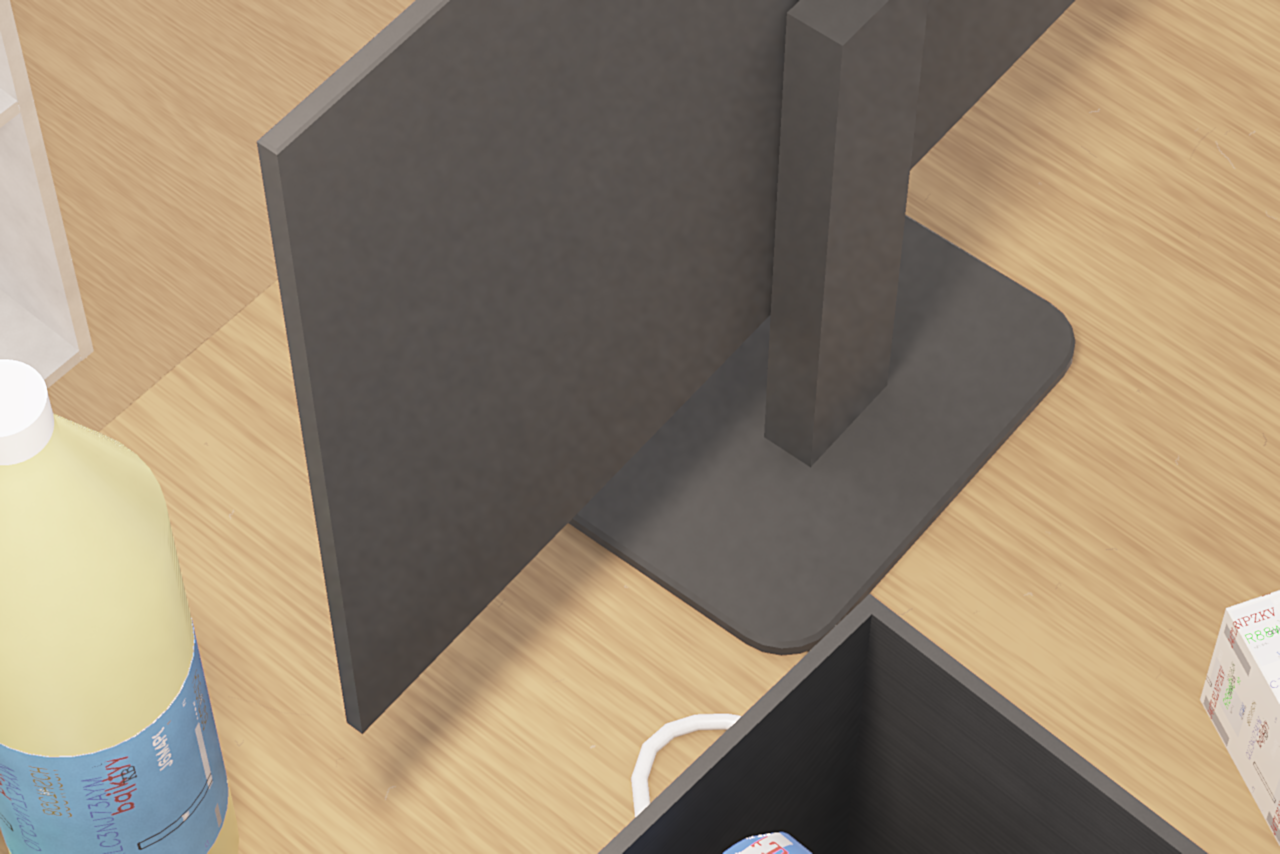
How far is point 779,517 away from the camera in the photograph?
1.358 meters

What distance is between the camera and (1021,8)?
53.54 inches

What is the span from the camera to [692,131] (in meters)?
1.152

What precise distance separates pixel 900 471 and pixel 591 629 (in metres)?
0.150

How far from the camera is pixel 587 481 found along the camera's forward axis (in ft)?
4.099

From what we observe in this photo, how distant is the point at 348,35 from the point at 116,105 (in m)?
0.194

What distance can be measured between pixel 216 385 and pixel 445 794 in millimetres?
228

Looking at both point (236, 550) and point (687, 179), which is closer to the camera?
point (687, 179)

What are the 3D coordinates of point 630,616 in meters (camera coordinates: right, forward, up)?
(-0.004, 1.342, -0.079)

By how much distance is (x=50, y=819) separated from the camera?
3.839 ft

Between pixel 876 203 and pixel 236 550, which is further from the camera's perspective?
pixel 236 550

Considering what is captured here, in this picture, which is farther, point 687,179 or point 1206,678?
point 1206,678

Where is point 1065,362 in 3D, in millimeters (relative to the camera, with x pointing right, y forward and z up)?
(185, 1405, 28)

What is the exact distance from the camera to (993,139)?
4.882ft

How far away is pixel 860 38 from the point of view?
116.0cm

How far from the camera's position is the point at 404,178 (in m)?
0.994

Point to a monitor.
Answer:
(606, 278)

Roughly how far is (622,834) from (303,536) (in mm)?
364
